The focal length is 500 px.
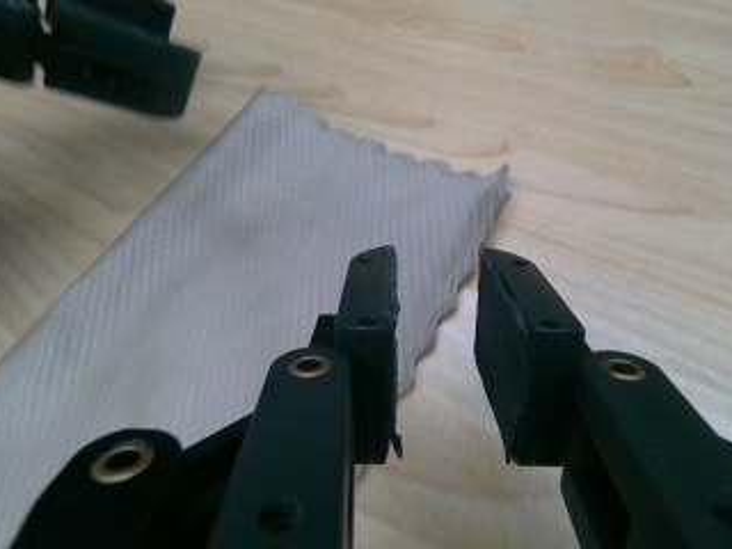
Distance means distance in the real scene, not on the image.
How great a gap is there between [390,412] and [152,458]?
0.033m

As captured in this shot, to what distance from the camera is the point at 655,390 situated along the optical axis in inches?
2.39

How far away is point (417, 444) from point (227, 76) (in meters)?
0.195

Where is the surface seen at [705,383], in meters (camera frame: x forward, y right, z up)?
(0.127, 0.091, -0.029)

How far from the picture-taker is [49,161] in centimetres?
23.3

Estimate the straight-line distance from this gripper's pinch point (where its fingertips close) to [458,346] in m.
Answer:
0.040

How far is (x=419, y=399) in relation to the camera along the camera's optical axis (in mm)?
141

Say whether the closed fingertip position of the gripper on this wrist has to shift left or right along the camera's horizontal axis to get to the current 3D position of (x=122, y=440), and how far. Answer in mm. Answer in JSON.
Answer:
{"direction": "left", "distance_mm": 46}

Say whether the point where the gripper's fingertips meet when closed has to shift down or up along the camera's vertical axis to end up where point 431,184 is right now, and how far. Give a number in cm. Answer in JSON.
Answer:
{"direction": "up", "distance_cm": 4.0}

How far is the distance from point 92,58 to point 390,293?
129 mm

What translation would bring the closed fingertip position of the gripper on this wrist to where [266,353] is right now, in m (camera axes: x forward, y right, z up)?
(0.047, -0.047, -0.018)

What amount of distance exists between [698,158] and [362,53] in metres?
0.149

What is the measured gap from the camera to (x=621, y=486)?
5.4 centimetres

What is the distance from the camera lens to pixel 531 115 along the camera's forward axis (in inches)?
7.52

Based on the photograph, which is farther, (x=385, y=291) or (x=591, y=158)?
(x=591, y=158)

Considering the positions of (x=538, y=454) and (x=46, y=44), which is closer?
(x=538, y=454)

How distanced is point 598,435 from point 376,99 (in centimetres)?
18.2

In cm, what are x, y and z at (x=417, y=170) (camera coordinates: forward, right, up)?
(18.7, 2.0, 3.9)

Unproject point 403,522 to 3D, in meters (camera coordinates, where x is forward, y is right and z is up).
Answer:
(0.125, 0.010, -0.063)

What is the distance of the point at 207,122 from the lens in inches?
8.92

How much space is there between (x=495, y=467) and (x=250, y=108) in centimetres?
18.0

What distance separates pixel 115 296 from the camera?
0.597ft

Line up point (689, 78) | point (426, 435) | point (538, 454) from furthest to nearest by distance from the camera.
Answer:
point (689, 78) > point (426, 435) > point (538, 454)

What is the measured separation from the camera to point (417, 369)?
5.74 inches

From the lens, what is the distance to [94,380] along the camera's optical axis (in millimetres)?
165

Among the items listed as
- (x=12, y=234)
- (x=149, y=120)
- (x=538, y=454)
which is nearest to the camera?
(x=538, y=454)
